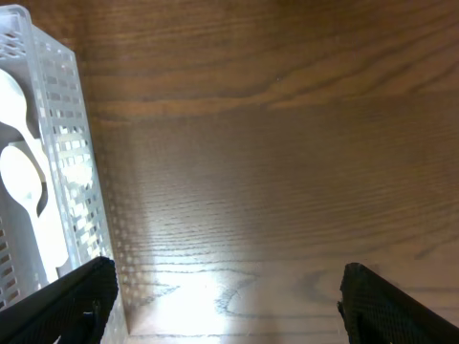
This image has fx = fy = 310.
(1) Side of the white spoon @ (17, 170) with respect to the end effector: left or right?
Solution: Left
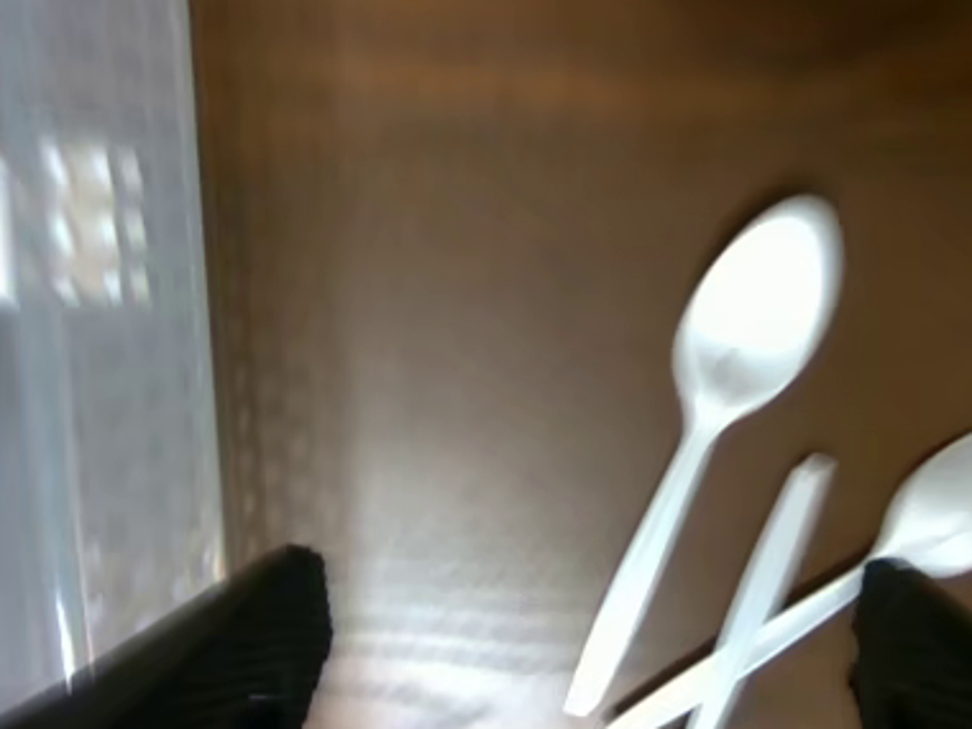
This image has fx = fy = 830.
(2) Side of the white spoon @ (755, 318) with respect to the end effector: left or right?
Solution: Right
